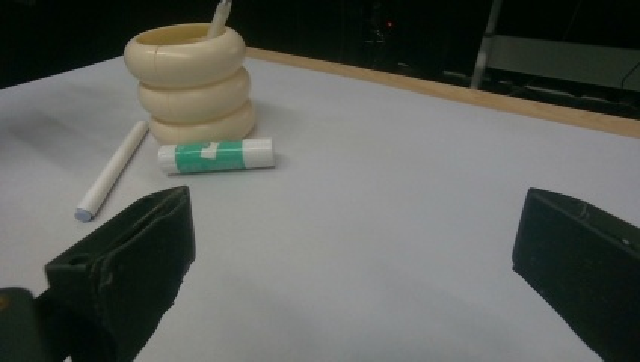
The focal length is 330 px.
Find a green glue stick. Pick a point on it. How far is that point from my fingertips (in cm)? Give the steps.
Where the fingertips would meet: at (345, 199), depth ~ 11.2 cm
Green glue stick: at (215, 159), depth ~ 27.7 cm
Forward = object depth - fingertip depth = 27.7 - 11.2 = 16.5 cm
Right of the fingertips ~ -9.7 cm
Down from the fingertips ~ -2.5 cm
Distance = sqrt(forward**2 + right**2 + down**2) = sqrt(16.5**2 + (-9.7)**2 + (-2.5)**2) = 19.3 cm
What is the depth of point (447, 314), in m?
0.18
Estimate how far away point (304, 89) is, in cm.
42.9
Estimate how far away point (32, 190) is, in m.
0.28
